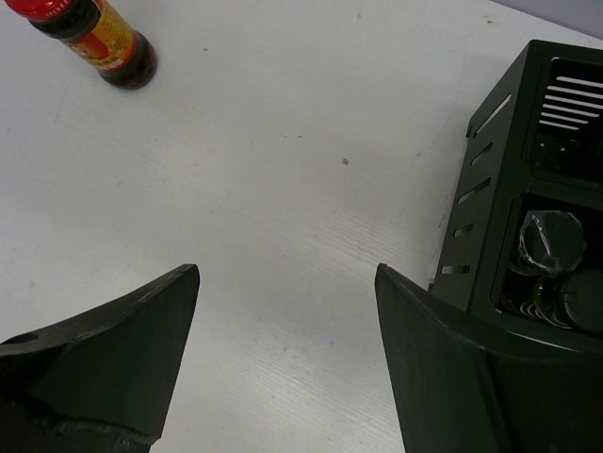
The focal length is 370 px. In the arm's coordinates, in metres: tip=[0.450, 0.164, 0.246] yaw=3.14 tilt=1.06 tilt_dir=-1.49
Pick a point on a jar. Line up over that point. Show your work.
Jar: at (94, 38)
Going straight down, the gripper lands at: (327, 286)
Error right in the picture ≈ -0.206 m
Error up in the picture ≈ 0.223 m
Picture right, in the arm's axes = (cos(yaw), sin(yaw)) = (cos(3.14), sin(3.14)) = (-1.000, 0.002)
Picture up, in the arm's axes = (-sin(yaw), cos(yaw)) = (-0.002, -1.000)
Move = error right * picture right + error up * picture up = -0.206 * (-1.000, 0.002) + 0.223 * (-0.002, -1.000) = (0.206, -0.223) m
Target = tip + move = (0.450, 0.164) + (0.206, -0.223) = (0.656, -0.059) m
Length of the move = sqrt(0.206^2 + (-0.223)^2) = 0.304 m
Lined up before moving (within 0.02 m)? 0.304 >= 0.02, so no
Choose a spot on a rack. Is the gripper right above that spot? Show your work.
Rack: at (491, 188)
Going straight down, the gripper lands at: (327, 286)
Error right in the picture ≈ 0.118 m
Error up in the picture ≈ 0.061 m
Picture right, in the arm's axes = (cos(yaw), sin(yaw)) = (cos(3.14), sin(3.14)) = (-1.000, 0.002)
Picture up, in the arm's axes = (-sin(yaw), cos(yaw)) = (-0.002, -1.000)
Move = error right * picture right + error up * picture up = 0.118 * (-1.000, 0.002) + 0.061 * (-0.002, -1.000) = (-0.118, -0.061) m
Target = tip + move = (0.450, 0.164) + (-0.118, -0.061) = (0.332, 0.103) m
Length of the move = sqrt((-0.118)^2 + (-0.061)^2) = 0.133 m
Lined up (within 0.02 m)? 0.133 >= 0.02, so no
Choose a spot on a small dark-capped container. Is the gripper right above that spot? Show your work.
Small dark-capped container: at (549, 240)
Going straight down, the gripper lands at: (327, 286)
Error right in the picture ≈ 0.145 m
Error up in the picture ≈ 0.024 m
Picture right, in the arm's axes = (cos(yaw), sin(yaw)) = (cos(3.14), sin(3.14)) = (-1.000, 0.002)
Picture up, in the arm's axes = (-sin(yaw), cos(yaw)) = (-0.002, -1.000)
Move = error right * picture right + error up * picture up = 0.145 * (-1.000, 0.002) + 0.024 * (-0.002, -1.000) = (-0.145, -0.024) m
Target = tip + move = (0.450, 0.164) + (-0.145, -0.024) = (0.305, 0.140) m
Length of the move = sqrt((-0.145)^2 + (-0.024)^2) = 0.147 m
Lined up (within 0.02 m)? 0.147 >= 0.02, so no
